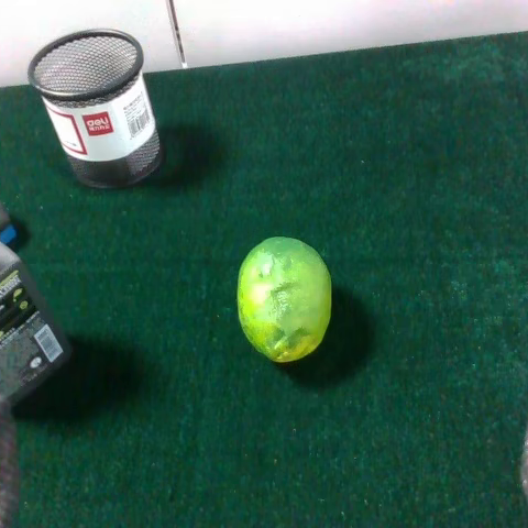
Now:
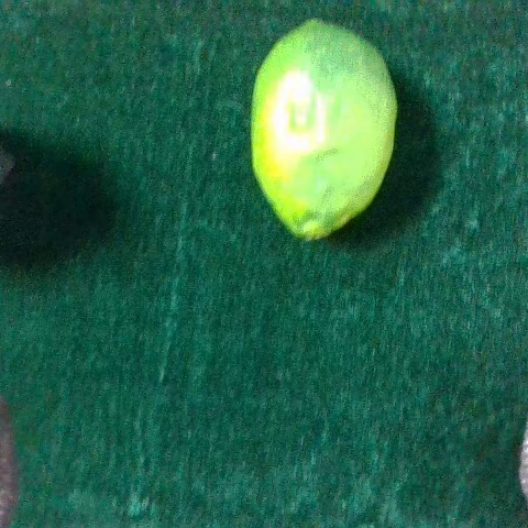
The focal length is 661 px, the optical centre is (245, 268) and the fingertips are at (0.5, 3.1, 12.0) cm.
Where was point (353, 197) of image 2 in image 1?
[306, 319]
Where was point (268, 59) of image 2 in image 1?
[246, 258]
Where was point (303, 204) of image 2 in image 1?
[270, 322]
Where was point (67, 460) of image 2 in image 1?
out of view
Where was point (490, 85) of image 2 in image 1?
[399, 288]
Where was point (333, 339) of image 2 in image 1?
[309, 454]
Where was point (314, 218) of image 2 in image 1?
[280, 335]
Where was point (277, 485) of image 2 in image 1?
out of view
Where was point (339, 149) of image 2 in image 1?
[291, 285]
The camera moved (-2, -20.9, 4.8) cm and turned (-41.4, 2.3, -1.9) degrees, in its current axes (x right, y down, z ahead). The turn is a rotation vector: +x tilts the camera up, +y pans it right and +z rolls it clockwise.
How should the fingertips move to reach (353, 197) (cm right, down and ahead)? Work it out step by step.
Match in image 1: (306, 319)
Lens distortion: small
Without the rotation = (306, 319) rotated by (41.4, -2.3, 1.9) degrees = (297, -227)
Shift in y = -227 - 197 = -424 px
Pixels from centre = -227 - 268 = -495 px
Depth = (focal length · move down - pixels from centre · move ahead) / shift = (661 · (-20.9) - (-495) · 4.8) / (-424) = (-13814.9 - (-2376)) / (-424) = -11438.9 / (-424) = 27.0 cm
Right of the camera = (x - centre x) · depth / focal length = (353 - 245) · 27.0 / 661 = 4.4 cm
Down from the camera = (y - centre y) · depth / focal length = (197 - 268) · 27.0 / 661 = -2.9 cm
Offset = (right, down, depth) - fingertips = (4.4, -2.9, 27.0) - (0.5, 3.1, 12.0) = (3.9, -6.0, 15.0) cm
Between the fingers? no
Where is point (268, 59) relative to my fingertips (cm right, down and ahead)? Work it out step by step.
Match in image 1: (246, 258)
Lens distortion: small
Without the rotation = (246, 258) rotated by (41.4, -2.3, 1.9) degrees = (224, -334)
Shift in y = -334 - 59 = -393 px
Pixels from centre = -334 - 268 = -602 px
Depth = (focal length · move down - pixels from centre · move ahead) / shift = (661 · (-20.9) - (-602) · 4.8) / (-393) = (-13814.9 - (-2889.6)) / (-393) = -10925.3 / (-393) = 27.8 cm
Right of the camera = (x - centre x) · depth / focal length = (268 - 245) · 27.8 / 661 = 1.0 cm
Down from the camera = (y - centre y) · depth / focal length = (59 - 268) · 27.8 / 661 = -8.8 cm
Offset = (right, down, depth) - fingertips = (1.0, -8.8, 27.8) - (0.5, 3.1, 12.0) = (0.5, -11.9, 15.8) cm
Between the fingers? no
